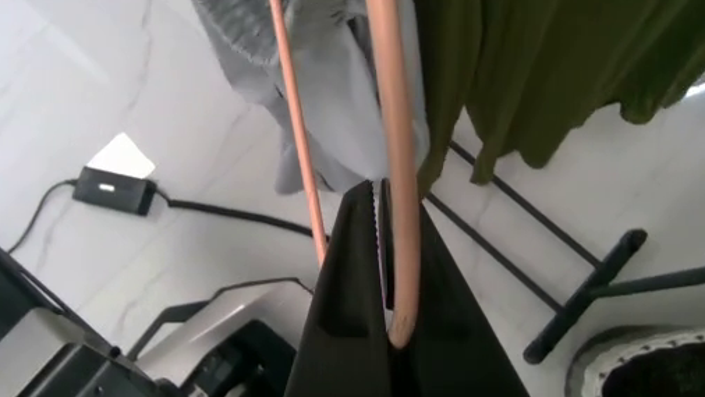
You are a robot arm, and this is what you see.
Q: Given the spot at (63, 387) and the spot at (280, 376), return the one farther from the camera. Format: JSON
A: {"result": "spot at (280, 376)"}
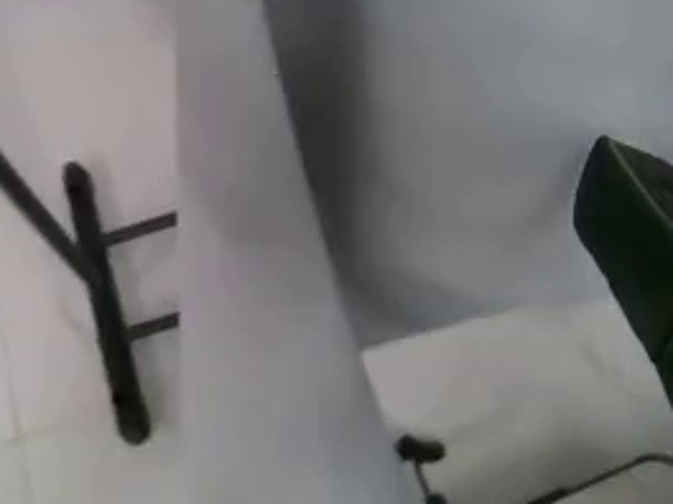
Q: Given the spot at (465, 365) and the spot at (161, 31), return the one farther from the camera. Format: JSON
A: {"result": "spot at (161, 31)"}
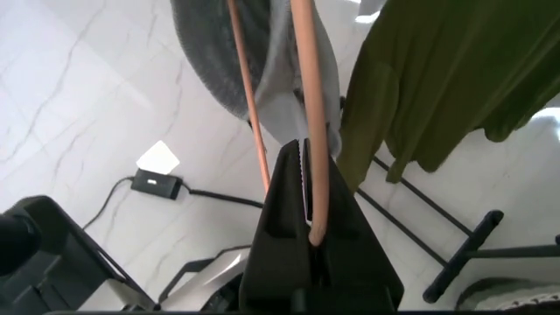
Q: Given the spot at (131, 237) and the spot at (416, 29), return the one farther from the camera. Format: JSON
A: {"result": "spot at (131, 237)"}
